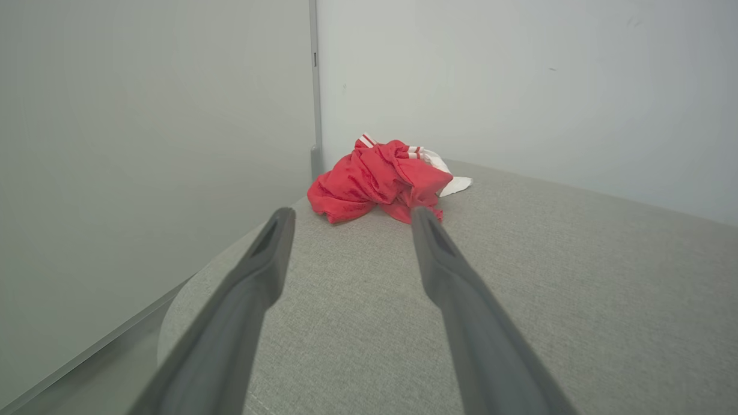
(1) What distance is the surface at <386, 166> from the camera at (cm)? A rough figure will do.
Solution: Roughly 36 cm.
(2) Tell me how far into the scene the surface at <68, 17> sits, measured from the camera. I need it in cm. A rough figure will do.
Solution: Roughly 38 cm.
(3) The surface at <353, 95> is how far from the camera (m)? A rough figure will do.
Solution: Roughly 0.85 m.
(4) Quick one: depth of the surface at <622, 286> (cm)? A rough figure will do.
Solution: Roughly 27 cm.
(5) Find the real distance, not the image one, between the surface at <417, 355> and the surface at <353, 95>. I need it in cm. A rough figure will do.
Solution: Roughly 77 cm.
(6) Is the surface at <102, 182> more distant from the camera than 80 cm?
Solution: No.
